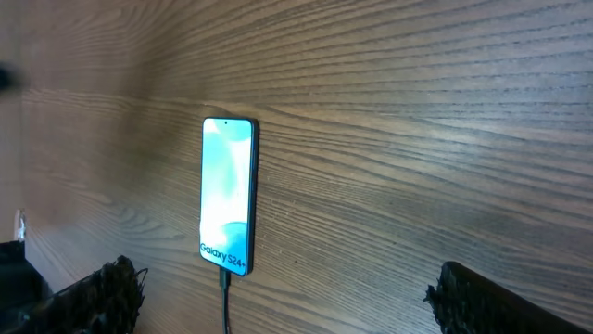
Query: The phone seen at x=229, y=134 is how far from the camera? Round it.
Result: 30 centimetres
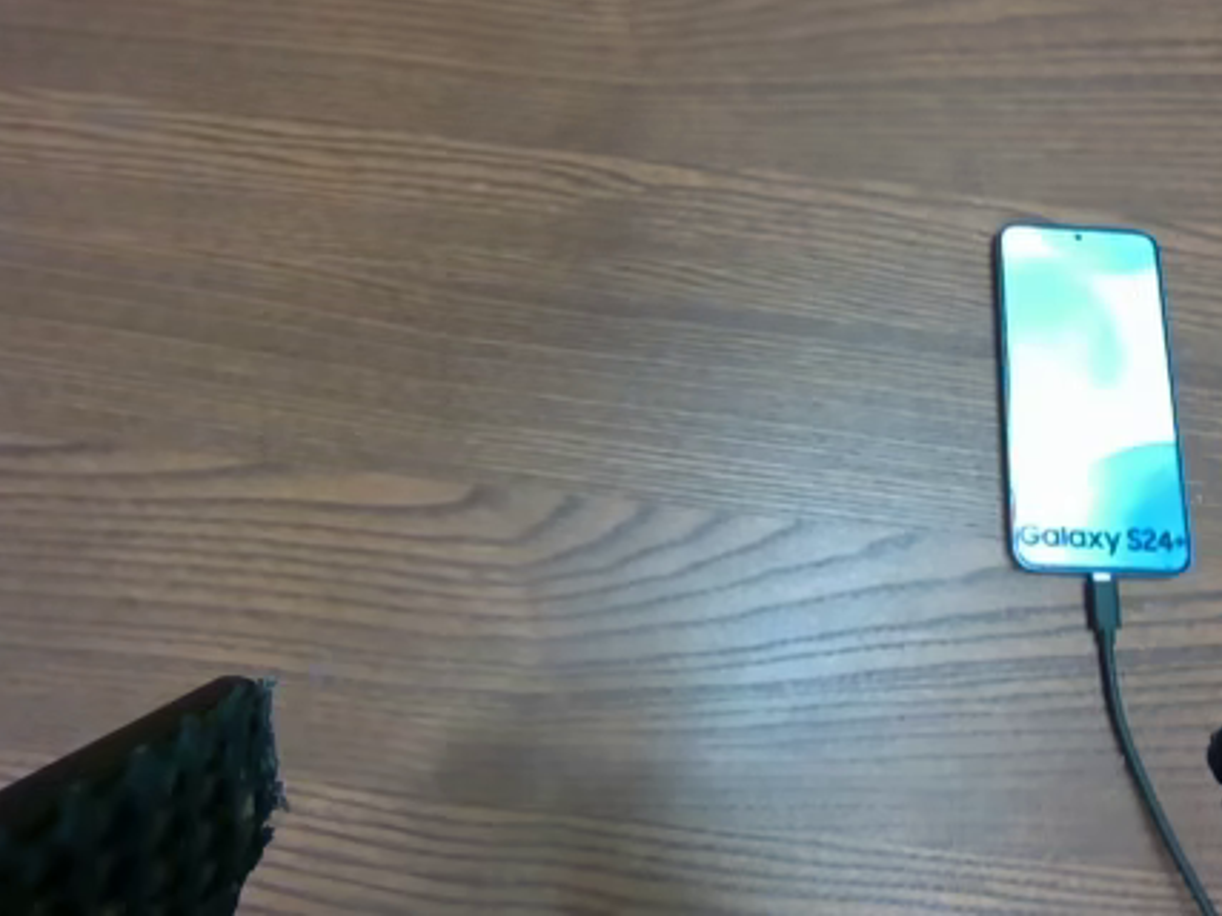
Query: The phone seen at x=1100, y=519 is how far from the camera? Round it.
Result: 39 centimetres
